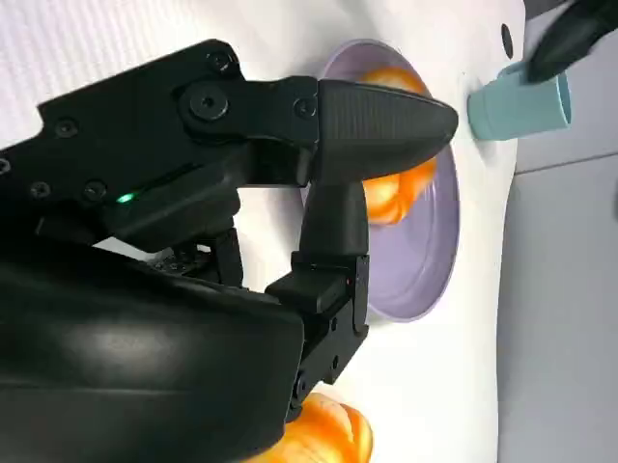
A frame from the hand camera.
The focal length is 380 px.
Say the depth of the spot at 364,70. ~0.296 m
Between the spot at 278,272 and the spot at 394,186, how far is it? ~0.112 m
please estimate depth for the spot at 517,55 ~0.694 m
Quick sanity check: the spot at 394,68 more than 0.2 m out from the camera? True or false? true
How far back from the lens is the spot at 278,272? ~0.232 m
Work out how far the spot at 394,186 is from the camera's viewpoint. ~0.281 m
